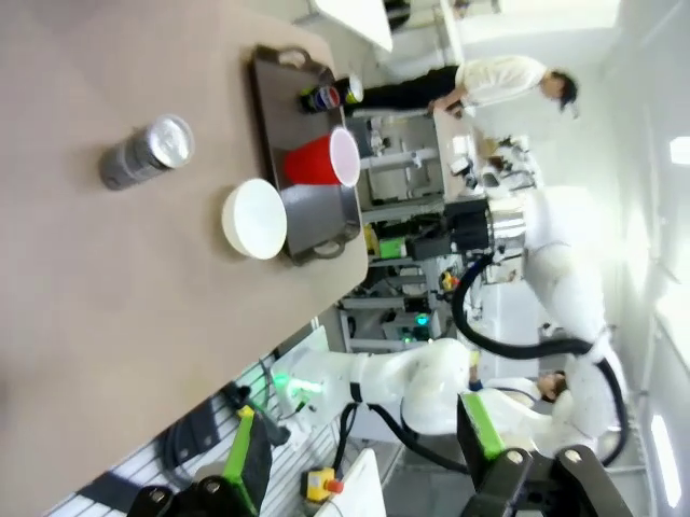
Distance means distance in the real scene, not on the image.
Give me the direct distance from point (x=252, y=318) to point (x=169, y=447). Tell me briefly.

Estimated: 26.5 centimeters.

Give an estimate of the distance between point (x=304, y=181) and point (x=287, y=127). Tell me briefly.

Looks like 11.3 centimeters.

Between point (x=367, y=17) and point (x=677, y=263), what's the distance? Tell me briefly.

roughly 320.0 centimeters

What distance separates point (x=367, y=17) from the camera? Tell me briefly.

The depth is 109.6 centimeters.

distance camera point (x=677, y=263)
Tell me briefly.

It's about 247.6 centimeters away.

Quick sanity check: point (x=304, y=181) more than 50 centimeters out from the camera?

Yep.

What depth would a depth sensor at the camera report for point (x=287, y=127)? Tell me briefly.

68.0 centimeters or so.

